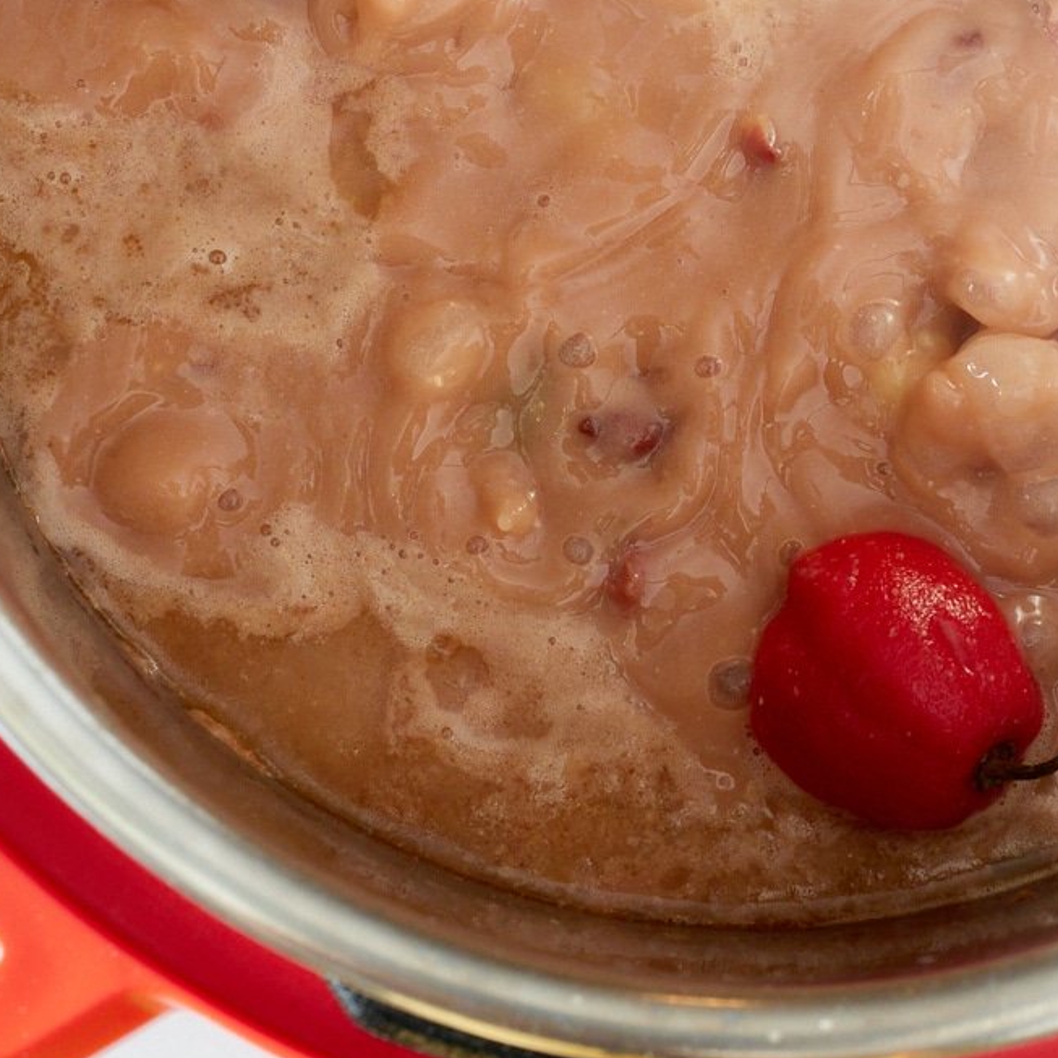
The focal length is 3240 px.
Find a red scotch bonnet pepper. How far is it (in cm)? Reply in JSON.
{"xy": [900, 686], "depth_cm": 42.0}
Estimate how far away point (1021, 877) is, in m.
0.451
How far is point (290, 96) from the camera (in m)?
0.446
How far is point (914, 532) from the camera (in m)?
0.445
